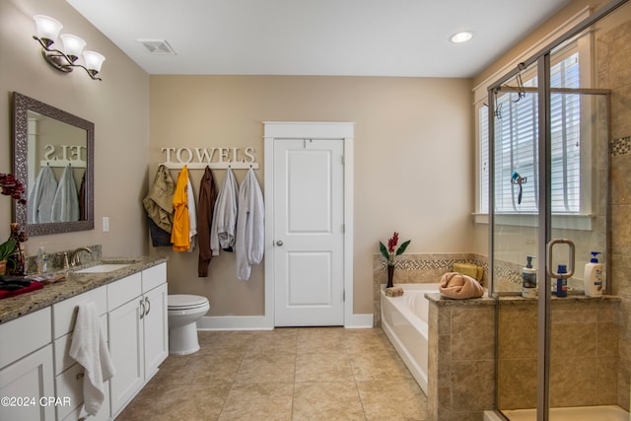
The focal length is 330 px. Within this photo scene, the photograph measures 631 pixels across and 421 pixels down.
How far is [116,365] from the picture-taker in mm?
1809

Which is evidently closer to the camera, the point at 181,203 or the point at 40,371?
the point at 40,371

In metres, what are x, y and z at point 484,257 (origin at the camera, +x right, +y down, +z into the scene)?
(1.65, 0.46, 3.21)

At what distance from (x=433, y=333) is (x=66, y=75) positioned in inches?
110

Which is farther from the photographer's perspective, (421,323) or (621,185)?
(421,323)

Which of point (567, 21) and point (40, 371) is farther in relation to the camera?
point (567, 21)

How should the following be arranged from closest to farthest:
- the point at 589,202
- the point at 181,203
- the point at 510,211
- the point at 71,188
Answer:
the point at 589,202, the point at 510,211, the point at 71,188, the point at 181,203

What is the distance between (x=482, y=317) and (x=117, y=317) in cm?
199

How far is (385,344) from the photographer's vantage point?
293 centimetres

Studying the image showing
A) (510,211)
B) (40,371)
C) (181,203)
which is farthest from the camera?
(181,203)

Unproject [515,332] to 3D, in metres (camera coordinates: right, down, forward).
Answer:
(1.04, 0.64, 1.71)

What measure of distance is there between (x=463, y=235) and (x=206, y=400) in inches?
109

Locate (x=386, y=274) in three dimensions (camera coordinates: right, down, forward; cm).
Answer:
(73, 65, 336)

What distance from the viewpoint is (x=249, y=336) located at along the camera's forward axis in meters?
3.13

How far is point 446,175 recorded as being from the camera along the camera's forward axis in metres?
3.40

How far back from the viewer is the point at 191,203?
3164 millimetres

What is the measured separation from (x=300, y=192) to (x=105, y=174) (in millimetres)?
1669

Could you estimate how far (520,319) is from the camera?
1701 millimetres

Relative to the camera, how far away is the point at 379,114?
3.36 m

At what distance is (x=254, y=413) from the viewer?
197 cm

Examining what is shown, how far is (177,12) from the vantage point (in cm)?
227

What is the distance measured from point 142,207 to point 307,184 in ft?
5.25

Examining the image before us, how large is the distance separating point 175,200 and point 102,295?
1.51 metres
